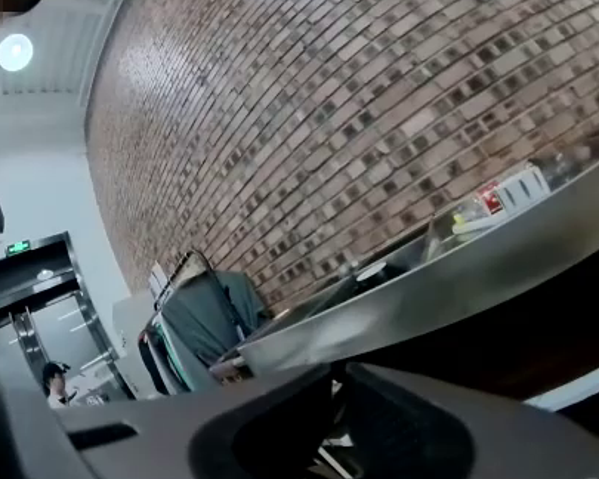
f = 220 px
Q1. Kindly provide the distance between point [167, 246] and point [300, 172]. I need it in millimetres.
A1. 1300 millimetres

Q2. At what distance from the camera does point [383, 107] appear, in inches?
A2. 24.5 inches

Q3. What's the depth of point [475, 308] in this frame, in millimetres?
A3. 186 millimetres

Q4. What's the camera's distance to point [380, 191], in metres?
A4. 0.693 metres

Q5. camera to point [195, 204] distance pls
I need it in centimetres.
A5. 127.9 centimetres

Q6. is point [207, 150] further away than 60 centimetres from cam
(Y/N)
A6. Y

